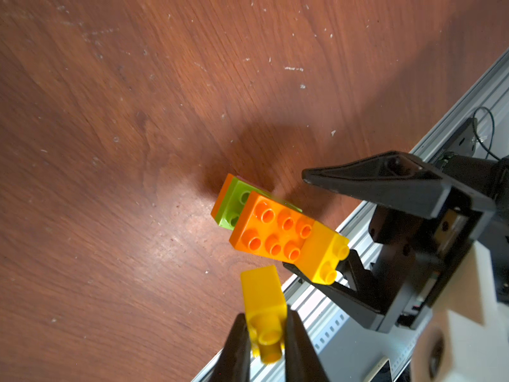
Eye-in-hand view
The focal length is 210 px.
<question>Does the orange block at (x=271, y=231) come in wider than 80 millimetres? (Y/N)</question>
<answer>N</answer>
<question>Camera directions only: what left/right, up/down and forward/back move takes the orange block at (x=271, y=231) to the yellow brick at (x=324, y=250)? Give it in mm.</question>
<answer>right by 34; down by 12; forward by 6</answer>
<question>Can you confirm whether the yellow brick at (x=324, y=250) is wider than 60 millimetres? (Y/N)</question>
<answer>N</answer>
